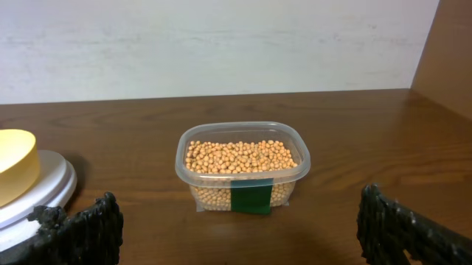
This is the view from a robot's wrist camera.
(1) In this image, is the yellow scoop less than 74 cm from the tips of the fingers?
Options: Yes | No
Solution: Yes
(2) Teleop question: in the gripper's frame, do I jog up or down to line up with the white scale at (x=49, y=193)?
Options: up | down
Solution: down
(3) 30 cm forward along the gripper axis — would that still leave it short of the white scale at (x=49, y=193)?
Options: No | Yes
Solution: No
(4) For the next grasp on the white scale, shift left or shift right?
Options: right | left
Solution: left
